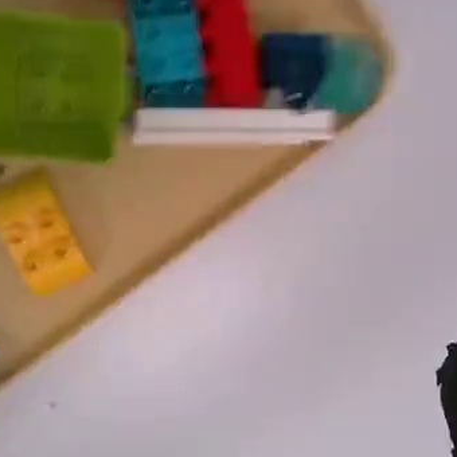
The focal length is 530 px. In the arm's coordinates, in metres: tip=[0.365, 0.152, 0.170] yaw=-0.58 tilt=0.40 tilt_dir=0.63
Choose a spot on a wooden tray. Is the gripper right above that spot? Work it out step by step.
Wooden tray: at (149, 207)
Spot straight below the gripper: (135, 215)
Error right in the image ~ 0.008 m
Error up in the image ~ 0.004 m
Image right, in the arm's axes = (cos(yaw), sin(yaw)) = (cos(-0.58), sin(-0.58)) = (0.836, -0.548)
Image up, in the arm's axes = (-sin(yaw), cos(yaw)) = (0.548, 0.836)
Move = error right * image right + error up * image up = 0.008 * (0.836, -0.548) + 0.004 * (0.548, 0.836) = (0.009, -0.001) m
Target = tip + move = (0.365, 0.152) + (0.009, -0.001) = (0.374, 0.151) m
Length of the move = sqrt(0.009**2 + (-0.001)**2) = 0.009 m
Lined up (within 0.02 m)? 0.009 < 0.02, so yes
